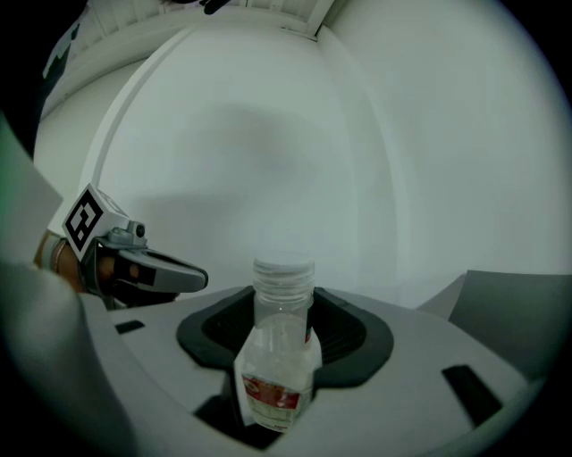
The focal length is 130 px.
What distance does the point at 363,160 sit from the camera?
1.373 feet

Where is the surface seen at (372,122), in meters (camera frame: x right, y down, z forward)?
(0.310, -0.363, 0.363)

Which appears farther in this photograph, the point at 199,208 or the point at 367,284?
the point at 367,284

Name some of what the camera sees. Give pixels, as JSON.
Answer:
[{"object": "small clear bottle", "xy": [280, 353]}]

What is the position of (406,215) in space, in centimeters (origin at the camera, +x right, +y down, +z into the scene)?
(34.5, -2.4, 30.8)

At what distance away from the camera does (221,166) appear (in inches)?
13.18

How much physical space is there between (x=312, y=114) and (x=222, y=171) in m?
0.41

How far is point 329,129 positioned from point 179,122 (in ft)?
1.74

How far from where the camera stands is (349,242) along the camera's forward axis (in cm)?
43.4

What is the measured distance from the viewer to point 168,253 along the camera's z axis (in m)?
0.28

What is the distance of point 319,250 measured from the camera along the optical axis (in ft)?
1.32

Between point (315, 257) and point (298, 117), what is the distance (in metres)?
0.50

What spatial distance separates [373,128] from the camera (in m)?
0.36

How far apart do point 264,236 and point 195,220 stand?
0.617ft

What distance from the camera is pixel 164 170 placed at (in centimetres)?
28.4

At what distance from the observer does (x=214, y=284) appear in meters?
0.31

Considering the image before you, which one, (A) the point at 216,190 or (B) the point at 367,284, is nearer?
(A) the point at 216,190
